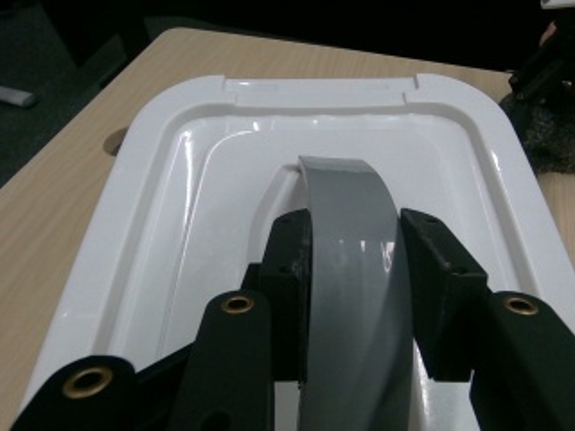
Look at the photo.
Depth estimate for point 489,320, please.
About 6.4 cm from the camera.
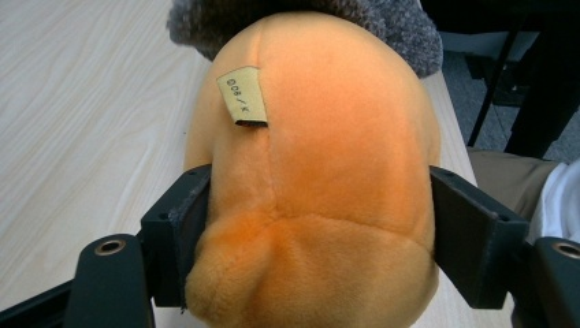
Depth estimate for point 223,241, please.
About 6.9 cm from the camera.
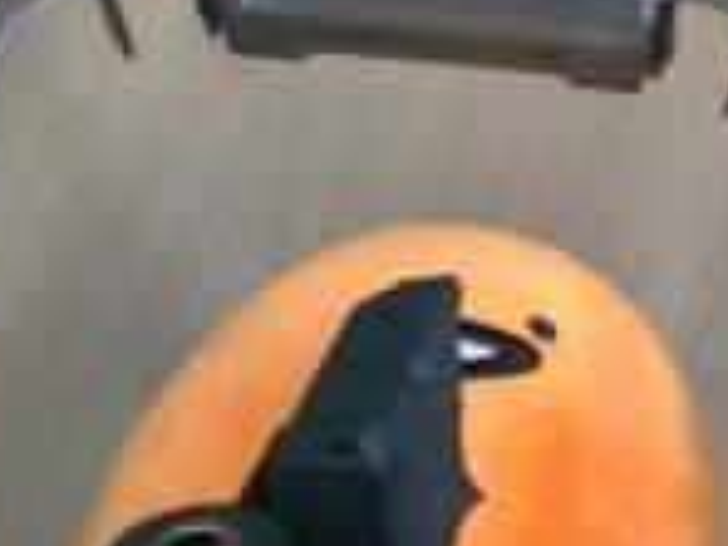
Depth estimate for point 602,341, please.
About 19.8 cm from the camera.
